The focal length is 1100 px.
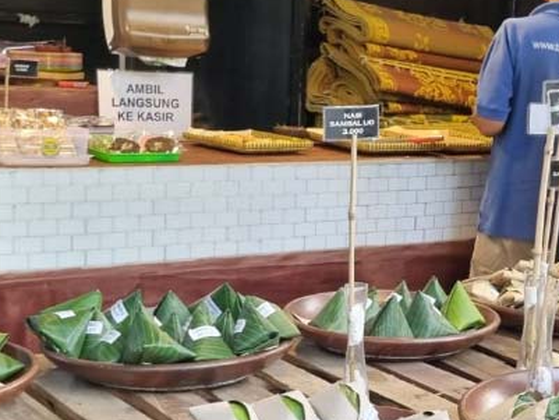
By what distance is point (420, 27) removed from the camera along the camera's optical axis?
5.86 m

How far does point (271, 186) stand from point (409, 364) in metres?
1.51

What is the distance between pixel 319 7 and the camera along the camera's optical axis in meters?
5.81

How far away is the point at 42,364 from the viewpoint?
6.98 feet

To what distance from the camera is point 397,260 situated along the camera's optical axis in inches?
155

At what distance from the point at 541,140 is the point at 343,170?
2.25 feet

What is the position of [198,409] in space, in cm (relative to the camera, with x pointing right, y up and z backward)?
(-12, -29, -158)

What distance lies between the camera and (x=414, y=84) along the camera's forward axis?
18.5 feet

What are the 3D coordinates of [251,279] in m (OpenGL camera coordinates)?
(-0.09, -0.23, -3.67)

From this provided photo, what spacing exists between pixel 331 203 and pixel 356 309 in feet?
6.44

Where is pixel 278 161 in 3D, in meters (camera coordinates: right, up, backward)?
(0.00, 0.16, -3.66)

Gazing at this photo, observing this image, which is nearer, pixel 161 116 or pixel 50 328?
pixel 50 328

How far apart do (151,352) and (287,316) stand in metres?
0.41

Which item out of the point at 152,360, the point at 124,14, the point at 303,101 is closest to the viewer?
the point at 152,360

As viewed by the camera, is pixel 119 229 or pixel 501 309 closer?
pixel 501 309

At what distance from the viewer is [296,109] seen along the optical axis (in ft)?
19.1

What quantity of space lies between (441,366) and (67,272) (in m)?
1.51

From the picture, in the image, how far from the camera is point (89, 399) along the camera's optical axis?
6.34 ft

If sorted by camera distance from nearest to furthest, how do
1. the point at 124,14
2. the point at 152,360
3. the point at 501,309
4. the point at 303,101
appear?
1. the point at 152,360
2. the point at 501,309
3. the point at 124,14
4. the point at 303,101

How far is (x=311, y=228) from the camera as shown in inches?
147

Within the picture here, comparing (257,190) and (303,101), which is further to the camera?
(303,101)

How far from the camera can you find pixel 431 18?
20.0 feet

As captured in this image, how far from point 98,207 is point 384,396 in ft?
5.24
